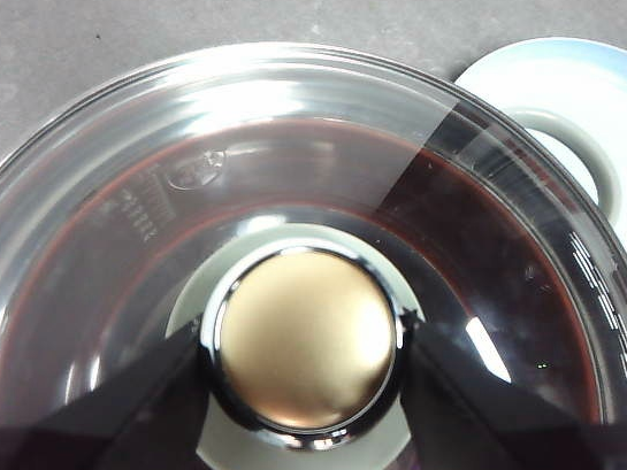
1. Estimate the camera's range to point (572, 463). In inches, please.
2.5 in
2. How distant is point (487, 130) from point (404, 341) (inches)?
4.7 in
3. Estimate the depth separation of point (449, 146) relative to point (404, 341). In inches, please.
3.7 in
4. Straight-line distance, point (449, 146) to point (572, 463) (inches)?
6.4 in
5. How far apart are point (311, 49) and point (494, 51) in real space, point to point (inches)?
9.4 in
